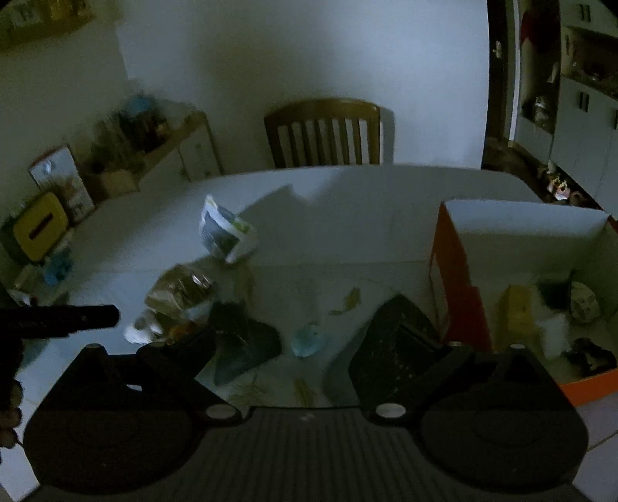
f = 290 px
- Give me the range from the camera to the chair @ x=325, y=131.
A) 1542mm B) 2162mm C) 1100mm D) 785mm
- C
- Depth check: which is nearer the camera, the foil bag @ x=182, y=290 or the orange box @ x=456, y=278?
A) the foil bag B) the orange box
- B
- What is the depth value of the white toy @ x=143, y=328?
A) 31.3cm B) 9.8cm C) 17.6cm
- A
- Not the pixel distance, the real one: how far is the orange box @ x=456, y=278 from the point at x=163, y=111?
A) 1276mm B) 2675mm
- A
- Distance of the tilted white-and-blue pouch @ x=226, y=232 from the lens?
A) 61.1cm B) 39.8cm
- B
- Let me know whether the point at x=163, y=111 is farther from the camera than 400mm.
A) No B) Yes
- B
